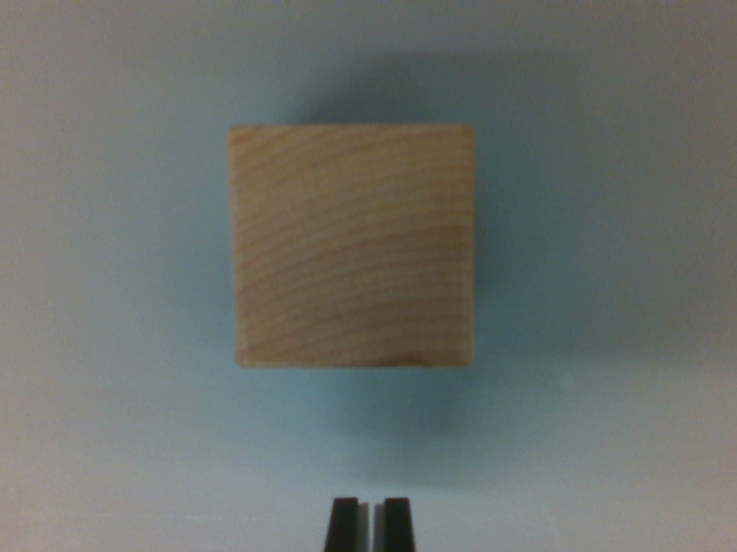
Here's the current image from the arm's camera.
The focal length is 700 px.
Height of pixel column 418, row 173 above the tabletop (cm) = 4.2
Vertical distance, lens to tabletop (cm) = 16.7
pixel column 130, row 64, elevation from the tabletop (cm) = 0.0
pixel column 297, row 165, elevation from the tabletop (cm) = 4.2
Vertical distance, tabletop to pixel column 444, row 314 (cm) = 4.2
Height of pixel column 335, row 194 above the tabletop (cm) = 4.2
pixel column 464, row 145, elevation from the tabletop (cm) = 4.2
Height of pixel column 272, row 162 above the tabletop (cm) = 4.2
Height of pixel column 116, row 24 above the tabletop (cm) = 0.0
